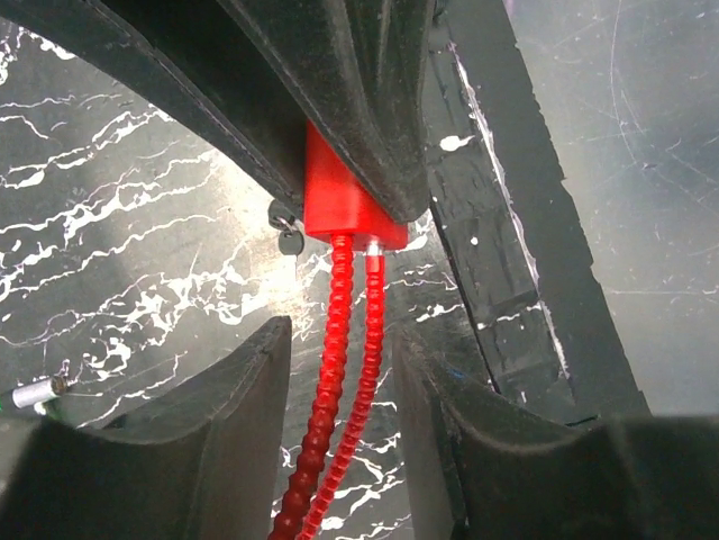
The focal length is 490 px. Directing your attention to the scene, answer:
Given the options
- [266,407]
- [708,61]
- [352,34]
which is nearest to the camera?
[352,34]

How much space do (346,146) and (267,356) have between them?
0.161 feet

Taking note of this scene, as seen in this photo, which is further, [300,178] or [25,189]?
[25,189]

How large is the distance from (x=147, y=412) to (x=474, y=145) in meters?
0.412

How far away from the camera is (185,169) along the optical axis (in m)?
0.445

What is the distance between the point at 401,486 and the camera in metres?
0.451

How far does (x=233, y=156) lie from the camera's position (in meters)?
0.105

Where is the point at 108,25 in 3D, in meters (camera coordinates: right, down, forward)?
(-0.039, -0.038, 0.074)

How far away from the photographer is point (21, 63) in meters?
0.443

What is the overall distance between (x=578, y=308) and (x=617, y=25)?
25.6 cm

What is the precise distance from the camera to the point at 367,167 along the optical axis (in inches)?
3.91

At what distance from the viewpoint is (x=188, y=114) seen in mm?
94

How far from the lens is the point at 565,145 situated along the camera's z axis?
440 millimetres

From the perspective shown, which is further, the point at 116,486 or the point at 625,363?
the point at 625,363

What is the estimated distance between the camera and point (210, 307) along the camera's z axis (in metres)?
0.448

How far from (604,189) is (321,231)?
0.405 metres

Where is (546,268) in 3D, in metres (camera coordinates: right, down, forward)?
(0.169, -0.001, 0.443)

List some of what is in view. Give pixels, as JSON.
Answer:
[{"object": "red cable", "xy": [335, 293]}]
